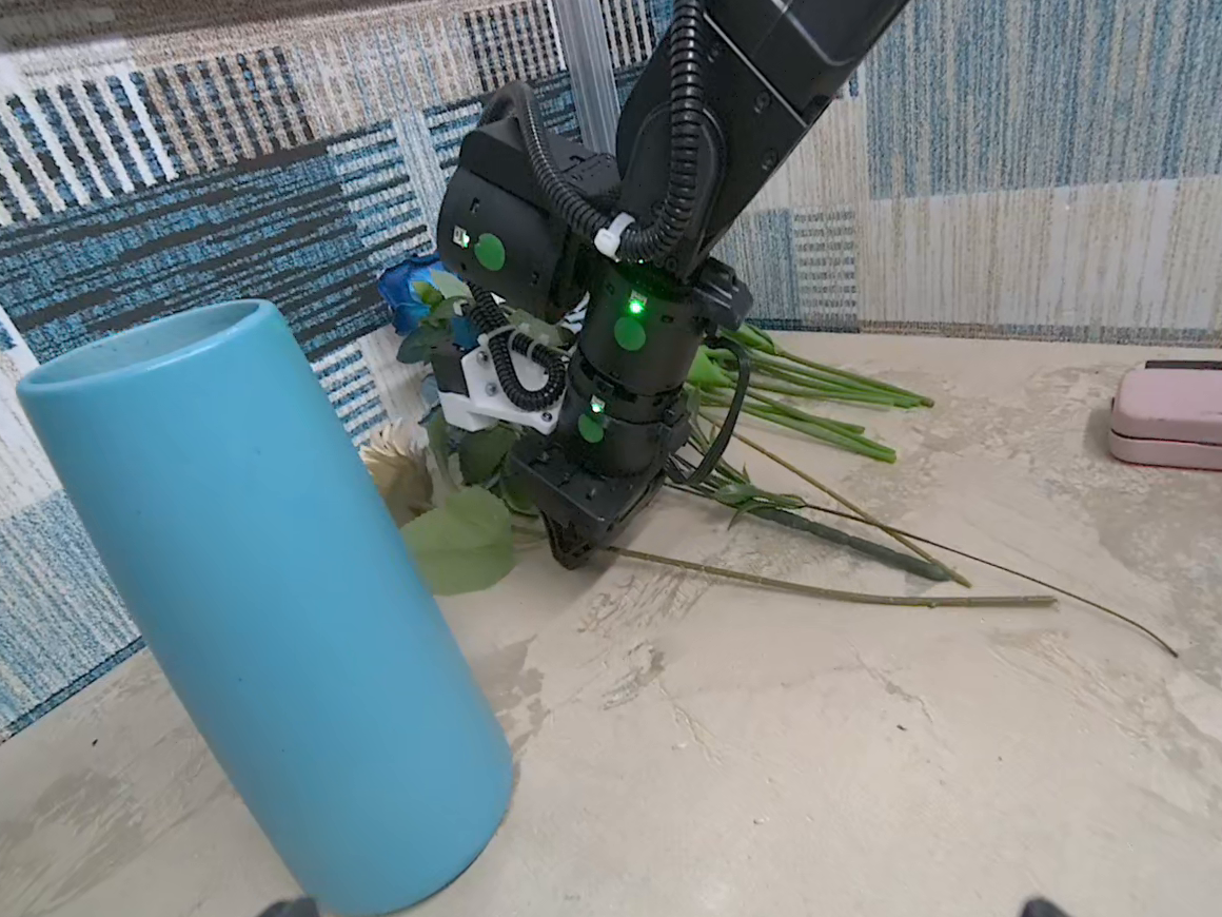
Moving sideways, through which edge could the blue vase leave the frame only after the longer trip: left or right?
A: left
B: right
B: right
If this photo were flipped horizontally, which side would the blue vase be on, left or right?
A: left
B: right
B: right
